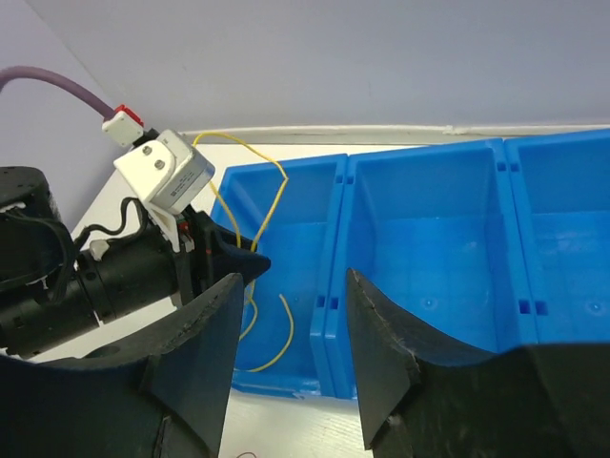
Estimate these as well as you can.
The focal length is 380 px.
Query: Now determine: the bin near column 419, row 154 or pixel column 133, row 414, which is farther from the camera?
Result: the bin near column 419, row 154
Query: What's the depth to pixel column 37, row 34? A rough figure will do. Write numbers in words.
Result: sixty centimetres
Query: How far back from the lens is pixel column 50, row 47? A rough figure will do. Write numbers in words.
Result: sixty-two centimetres
